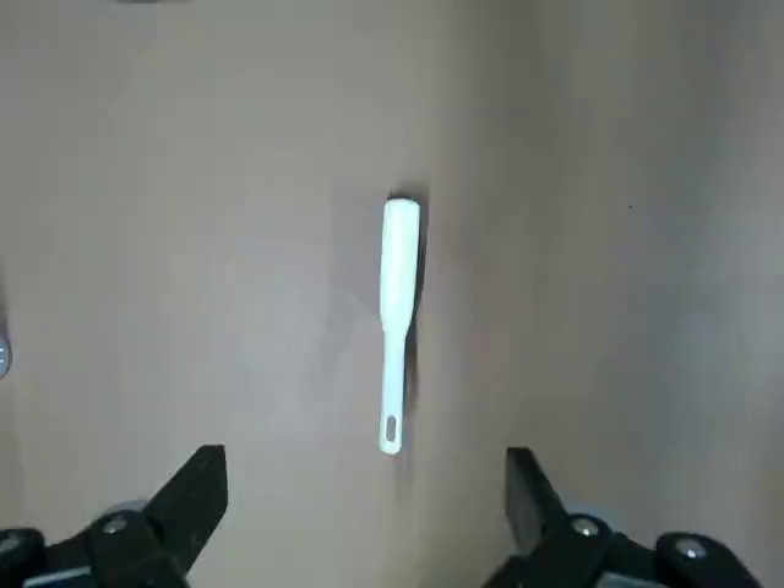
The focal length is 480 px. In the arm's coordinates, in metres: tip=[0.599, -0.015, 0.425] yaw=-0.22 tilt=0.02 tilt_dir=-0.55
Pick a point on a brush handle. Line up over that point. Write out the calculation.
Brush handle: pixel (390, 431)
Going straight down, the gripper lands at: (385, 300)
Gap right in the picture: about 0.004 m
Gap up in the picture: about -0.142 m
Picture right, in the arm's axes = (cos(yaw), sin(yaw)) = (cos(-0.22), sin(-0.22)) = (0.976, -0.218)
Picture up, in the arm's axes = (-sin(yaw), cos(yaw)) = (0.218, 0.976)
Move = gap right * picture right + gap up * picture up = 0.004 * (0.976, -0.218) + (-0.142) * (0.218, 0.976) = (-0.027, -0.139) m
Target = tip + move = (0.599, -0.015) + (-0.027, -0.139) = (0.572, -0.154) m
Distance to move = sqrt((-0.027)^2 + (-0.139)^2) = 0.142 m
Already lined up (within 0.02 m)? 0.142 >= 0.02, so no
